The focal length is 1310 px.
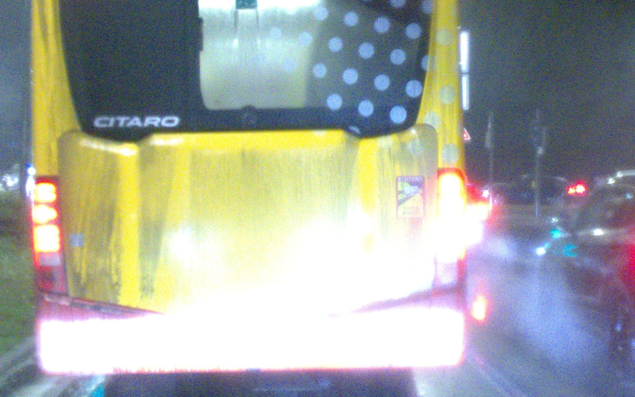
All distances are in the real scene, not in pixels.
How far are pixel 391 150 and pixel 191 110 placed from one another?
111 centimetres

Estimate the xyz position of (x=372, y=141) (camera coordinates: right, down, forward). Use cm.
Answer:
(31, -31, 720)

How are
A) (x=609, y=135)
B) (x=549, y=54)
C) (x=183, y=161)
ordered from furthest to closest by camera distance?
1. (x=549, y=54)
2. (x=609, y=135)
3. (x=183, y=161)

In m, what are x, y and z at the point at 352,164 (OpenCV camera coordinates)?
(0.19, -0.19, 7.15)

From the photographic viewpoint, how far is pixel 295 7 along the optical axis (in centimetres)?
711

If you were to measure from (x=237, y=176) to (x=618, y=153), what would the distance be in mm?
4964

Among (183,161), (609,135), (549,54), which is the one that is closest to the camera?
(183,161)

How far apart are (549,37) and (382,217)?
34.7 metres

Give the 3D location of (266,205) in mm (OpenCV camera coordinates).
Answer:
(-277, 40, 7117)

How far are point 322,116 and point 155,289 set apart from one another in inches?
51.4

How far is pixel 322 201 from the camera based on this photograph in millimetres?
7137

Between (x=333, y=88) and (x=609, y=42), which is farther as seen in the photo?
(x=609, y=42)

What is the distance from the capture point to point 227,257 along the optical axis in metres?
7.13

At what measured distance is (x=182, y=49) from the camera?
7.11 meters

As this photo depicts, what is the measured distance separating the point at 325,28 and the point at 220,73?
24.7 inches

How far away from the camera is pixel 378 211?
7153mm

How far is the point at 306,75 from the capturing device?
7.13m

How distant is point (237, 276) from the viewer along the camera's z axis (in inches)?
281

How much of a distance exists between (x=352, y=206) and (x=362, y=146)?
13.1 inches

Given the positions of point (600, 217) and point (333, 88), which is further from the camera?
point (600, 217)

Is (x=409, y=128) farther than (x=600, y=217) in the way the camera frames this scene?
No

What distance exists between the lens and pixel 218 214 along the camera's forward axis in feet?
23.4

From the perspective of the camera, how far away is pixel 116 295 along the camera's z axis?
281 inches
